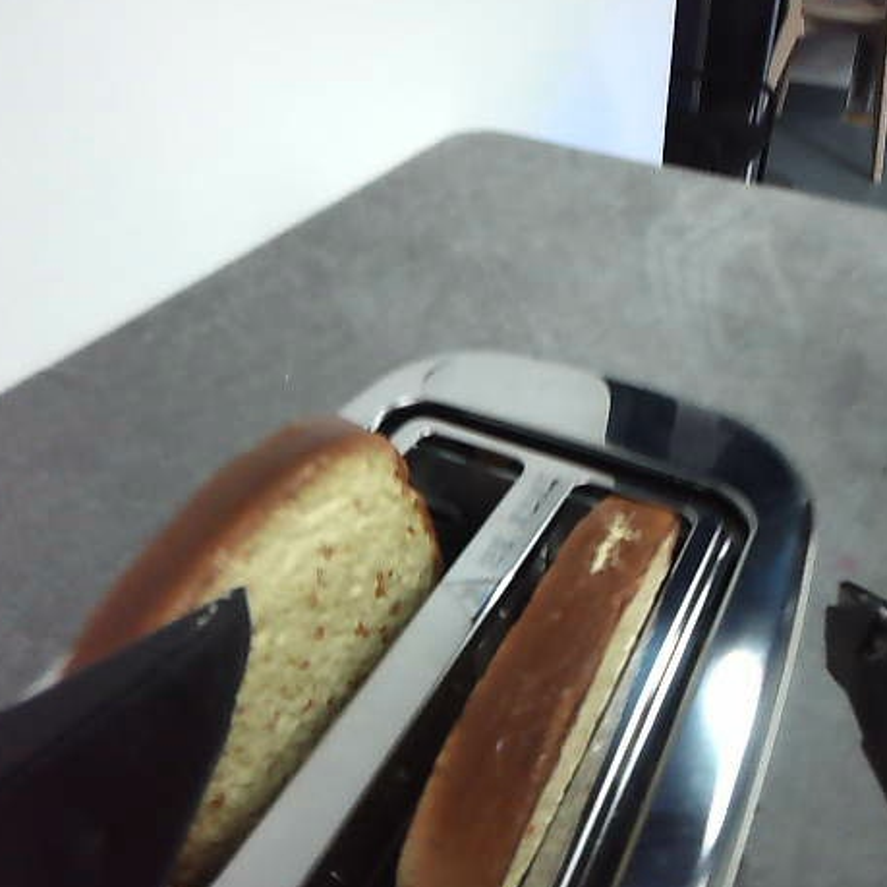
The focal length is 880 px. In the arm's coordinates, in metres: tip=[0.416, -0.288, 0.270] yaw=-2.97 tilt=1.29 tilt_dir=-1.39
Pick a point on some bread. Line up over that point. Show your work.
Bread: pixel (516, 744)
Going straight down, the gripper lands at: (549, 753)
Error right in the picture: about -0.006 m
Error up in the picture: about 0.001 m
Picture right, in the arm's axes = (cos(yaw), sin(yaw)) = (cos(-2.97), sin(-2.97)) = (-0.985, -0.171)
Picture up, in the arm's axes = (-sin(yaw), cos(yaw)) = (0.171, -0.985)
Move = error right * picture right + error up * picture up = -0.006 * (-0.985, -0.171) + 0.001 * (0.171, -0.985) = (0.006, 0.000) m
Target = tip + move = (0.416, -0.288) + (0.006, 0.000) = (0.422, -0.288) m
Length of the move = sqrt(0.006^2 + 0.000^2) = 0.006 m
Lined up already (within 0.02 m)? 0.006 < 0.02, so yes
